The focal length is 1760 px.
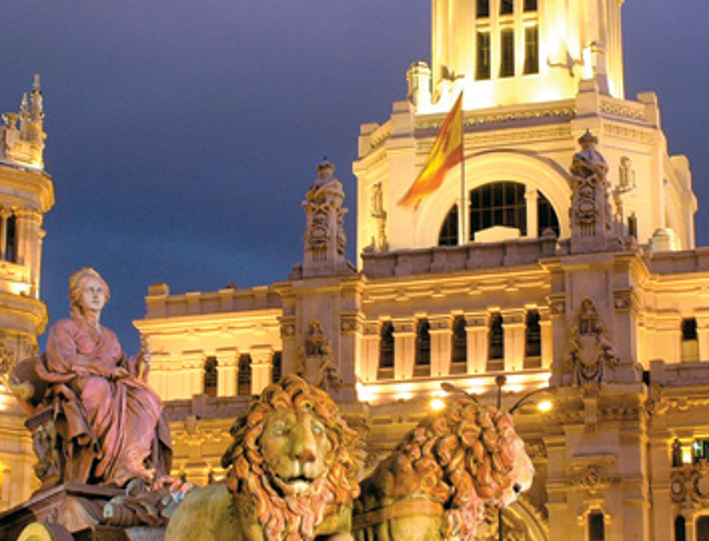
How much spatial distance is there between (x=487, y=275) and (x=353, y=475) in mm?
52693

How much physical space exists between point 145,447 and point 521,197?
5977 cm

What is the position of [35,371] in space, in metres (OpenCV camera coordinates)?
(-3.44, 1.09, 19.35)

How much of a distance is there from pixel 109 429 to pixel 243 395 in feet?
179

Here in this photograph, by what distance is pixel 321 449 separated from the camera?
1618 centimetres

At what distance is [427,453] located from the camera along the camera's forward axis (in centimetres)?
1680

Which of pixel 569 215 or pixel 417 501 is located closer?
pixel 417 501

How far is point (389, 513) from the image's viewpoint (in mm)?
16703

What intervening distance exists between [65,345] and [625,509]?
4647cm

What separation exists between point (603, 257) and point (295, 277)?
12372 millimetres

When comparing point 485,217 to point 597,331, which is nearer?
point 597,331

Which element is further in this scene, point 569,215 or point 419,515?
point 569,215

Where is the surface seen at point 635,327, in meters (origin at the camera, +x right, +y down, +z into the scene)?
(10.64, 2.17, 66.41)

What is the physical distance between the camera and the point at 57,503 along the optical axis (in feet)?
59.2

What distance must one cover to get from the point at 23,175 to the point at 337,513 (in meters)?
60.3

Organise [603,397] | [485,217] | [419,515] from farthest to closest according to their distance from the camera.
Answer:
[485,217]
[603,397]
[419,515]

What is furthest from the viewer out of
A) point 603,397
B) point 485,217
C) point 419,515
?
point 485,217

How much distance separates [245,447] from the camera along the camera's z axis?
16069mm

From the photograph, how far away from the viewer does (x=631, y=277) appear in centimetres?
6659

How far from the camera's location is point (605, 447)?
6415 cm

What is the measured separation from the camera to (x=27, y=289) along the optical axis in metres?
74.6

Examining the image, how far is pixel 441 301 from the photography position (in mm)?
69703

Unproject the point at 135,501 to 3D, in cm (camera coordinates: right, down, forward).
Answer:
(-220, 233, 1805)
